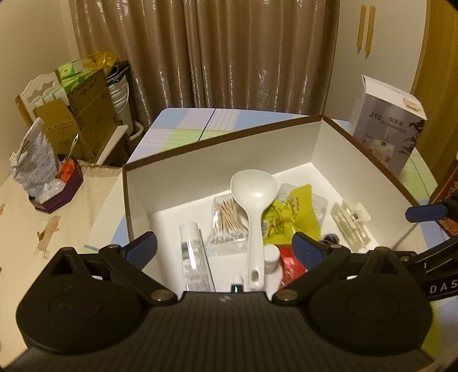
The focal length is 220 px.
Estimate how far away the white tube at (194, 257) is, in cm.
29.0
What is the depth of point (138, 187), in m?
0.30
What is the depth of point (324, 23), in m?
0.71
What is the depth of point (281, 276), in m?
0.26
